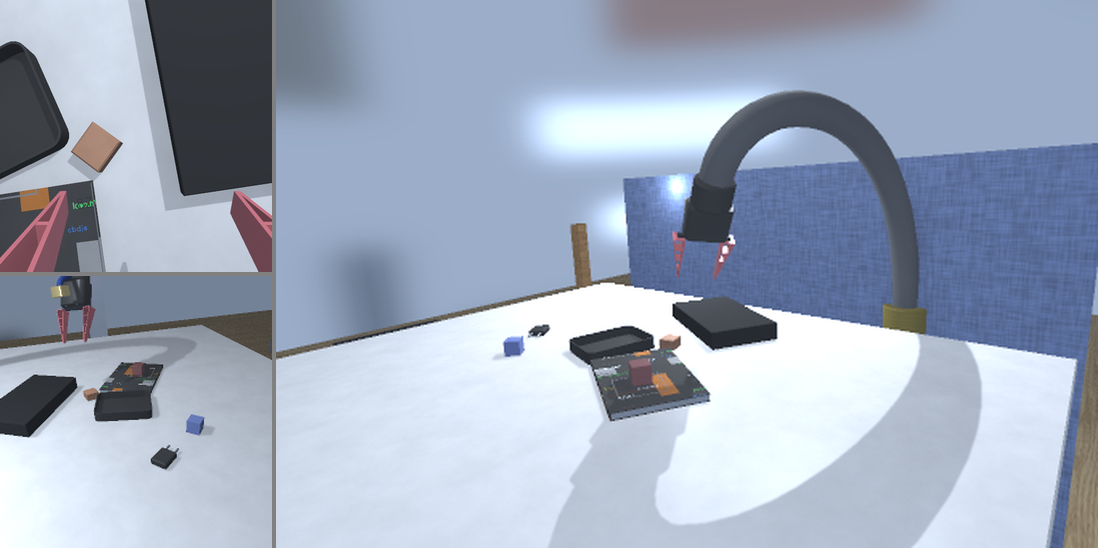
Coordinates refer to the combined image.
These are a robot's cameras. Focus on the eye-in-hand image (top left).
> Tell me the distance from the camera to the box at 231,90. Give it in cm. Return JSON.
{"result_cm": 20.9}
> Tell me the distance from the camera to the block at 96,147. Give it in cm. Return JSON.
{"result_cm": 23.1}
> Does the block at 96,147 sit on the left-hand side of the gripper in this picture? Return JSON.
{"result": true}
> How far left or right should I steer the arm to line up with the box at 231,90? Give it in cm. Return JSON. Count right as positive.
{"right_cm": 7.3}
